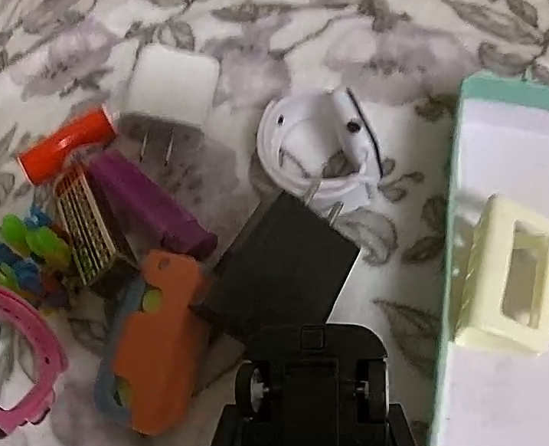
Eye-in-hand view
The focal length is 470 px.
Input: Which is further off, the surface at (383, 440) or the surface at (106, 241)?
Output: The surface at (106, 241).
Input: Does the surface at (44, 72) lie farther from the camera than the surface at (426, 74)? True or false?
Output: True.
Input: What's the z-distance of the surface at (14, 175) from the camera?
Output: 24.9 cm.
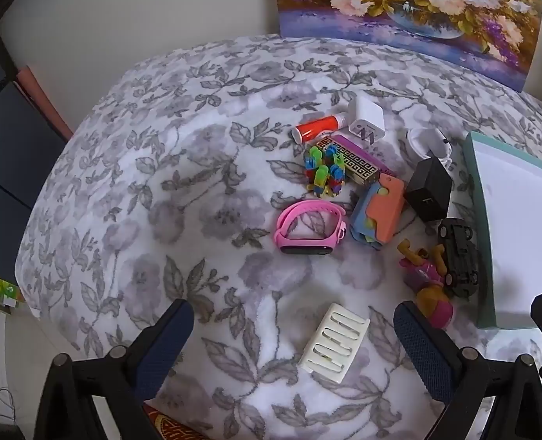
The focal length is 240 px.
Input: Which is further off, the surface at (271, 199) or the surface at (305, 402)?
Output: The surface at (271, 199).
Input: Does the surface at (133, 238) lie farther from the camera than the surface at (154, 90)? True or false?
Output: False.
Input: What's the z-distance of the surface at (401, 92) from the camera?
Output: 28.1 cm.
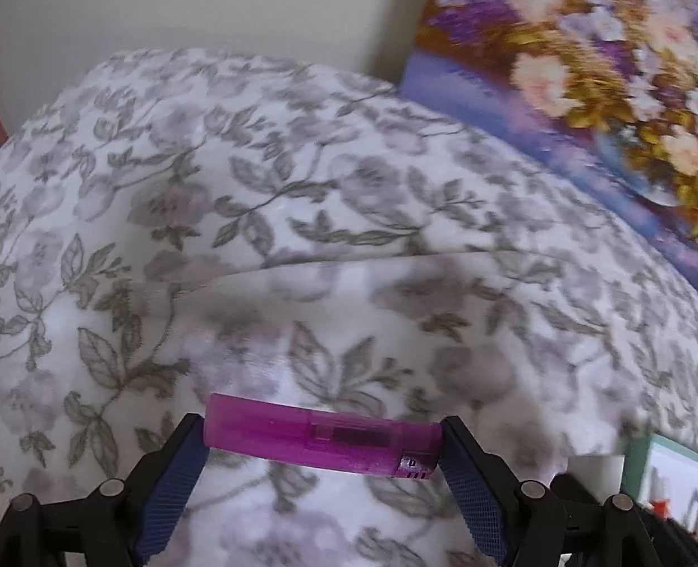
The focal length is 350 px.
Input: Which is further off, the surface at (384, 217) or the surface at (134, 76)?
Output: The surface at (134, 76).
Input: Does the surface at (133, 392) lie farther from the camera than the surface at (449, 239)? True or false?
Output: False.
Input: What's the z-distance of the surface at (572, 437) from the camera?
Output: 20.5 cm.
